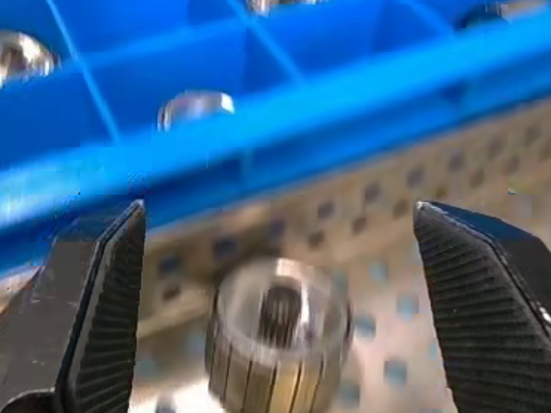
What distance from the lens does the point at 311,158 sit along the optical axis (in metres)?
0.15

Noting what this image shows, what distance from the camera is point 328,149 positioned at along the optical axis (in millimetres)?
149

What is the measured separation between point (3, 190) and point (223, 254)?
0.06 meters

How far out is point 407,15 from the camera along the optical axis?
0.20 metres

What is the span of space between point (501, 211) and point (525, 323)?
13.1 cm

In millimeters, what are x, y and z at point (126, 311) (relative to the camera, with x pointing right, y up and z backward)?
(-21, -15, -83)

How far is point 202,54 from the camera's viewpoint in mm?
177

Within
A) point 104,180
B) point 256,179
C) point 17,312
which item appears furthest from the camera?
point 256,179

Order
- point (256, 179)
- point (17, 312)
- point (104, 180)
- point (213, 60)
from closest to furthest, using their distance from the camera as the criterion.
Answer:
point (17, 312) < point (104, 180) < point (256, 179) < point (213, 60)

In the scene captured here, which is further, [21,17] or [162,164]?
[21,17]

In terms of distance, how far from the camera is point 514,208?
196mm

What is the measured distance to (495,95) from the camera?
169 mm

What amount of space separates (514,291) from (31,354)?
5.7 centimetres

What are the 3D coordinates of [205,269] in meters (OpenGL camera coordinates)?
(-0.018, -0.016, -0.148)

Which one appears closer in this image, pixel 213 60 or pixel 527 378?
pixel 527 378

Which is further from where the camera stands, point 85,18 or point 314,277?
point 85,18

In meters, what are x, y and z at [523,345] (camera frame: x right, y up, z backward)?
(0.029, -0.016, -0.073)

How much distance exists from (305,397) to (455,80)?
0.08 metres

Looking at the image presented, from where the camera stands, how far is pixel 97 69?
0.16m

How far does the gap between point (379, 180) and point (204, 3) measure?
0.323ft

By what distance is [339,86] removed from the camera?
5.44 inches

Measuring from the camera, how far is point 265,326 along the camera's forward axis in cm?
13.6

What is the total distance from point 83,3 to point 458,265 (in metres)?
0.16
